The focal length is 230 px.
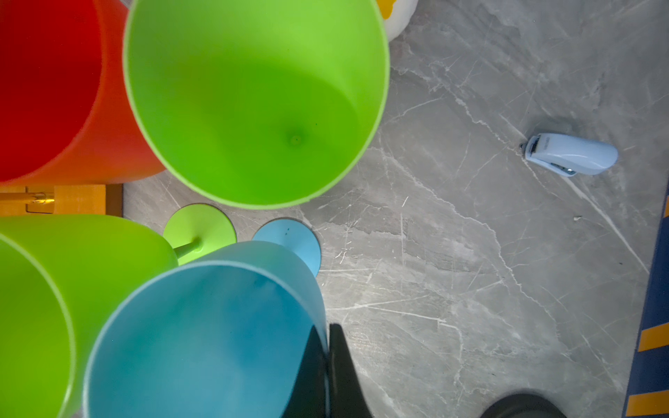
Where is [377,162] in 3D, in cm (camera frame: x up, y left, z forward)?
(3.9, -5.2, 24.1)

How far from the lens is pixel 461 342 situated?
25.3 cm

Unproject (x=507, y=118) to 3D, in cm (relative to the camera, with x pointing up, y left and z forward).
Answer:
(8.1, -18.7, 24.2)

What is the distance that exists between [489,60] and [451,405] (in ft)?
1.133

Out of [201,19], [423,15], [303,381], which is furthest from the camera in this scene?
[423,15]

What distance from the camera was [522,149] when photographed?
24.4 cm

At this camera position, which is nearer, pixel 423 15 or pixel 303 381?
pixel 303 381

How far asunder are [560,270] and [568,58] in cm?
20.7

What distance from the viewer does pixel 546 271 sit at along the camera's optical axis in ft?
0.825

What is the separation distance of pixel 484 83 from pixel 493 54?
0.093 feet

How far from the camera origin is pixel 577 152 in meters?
0.211

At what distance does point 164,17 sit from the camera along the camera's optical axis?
78mm

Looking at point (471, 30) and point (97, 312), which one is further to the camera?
point (471, 30)

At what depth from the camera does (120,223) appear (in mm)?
120

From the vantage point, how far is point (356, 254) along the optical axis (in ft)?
0.808

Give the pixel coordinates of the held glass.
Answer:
(202, 337)

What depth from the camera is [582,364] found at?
258 millimetres

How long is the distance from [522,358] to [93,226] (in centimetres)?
38.3
